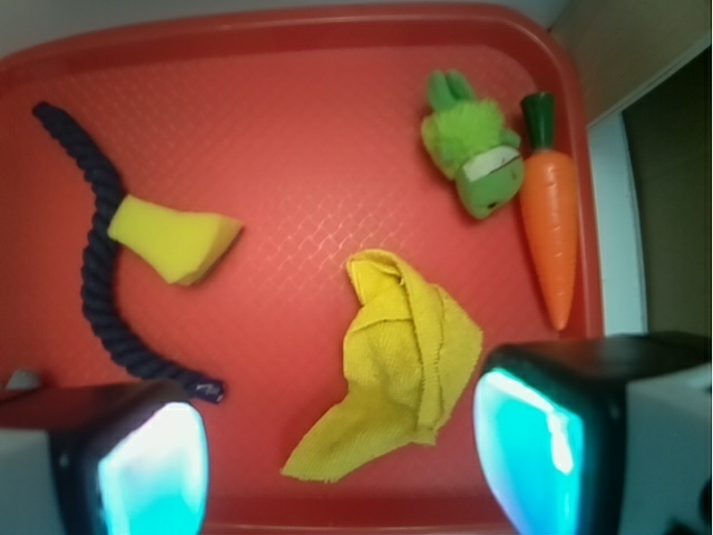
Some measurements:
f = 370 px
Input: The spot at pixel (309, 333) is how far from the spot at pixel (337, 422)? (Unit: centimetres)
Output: around 4.9 cm
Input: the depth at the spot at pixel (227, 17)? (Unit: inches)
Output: around 8.1 in
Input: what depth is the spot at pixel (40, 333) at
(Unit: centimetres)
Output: around 21.1 cm
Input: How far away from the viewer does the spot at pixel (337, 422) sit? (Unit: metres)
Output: around 0.189 m
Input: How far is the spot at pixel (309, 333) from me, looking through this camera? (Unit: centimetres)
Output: around 20.6 cm
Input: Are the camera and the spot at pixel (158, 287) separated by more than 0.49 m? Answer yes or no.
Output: no
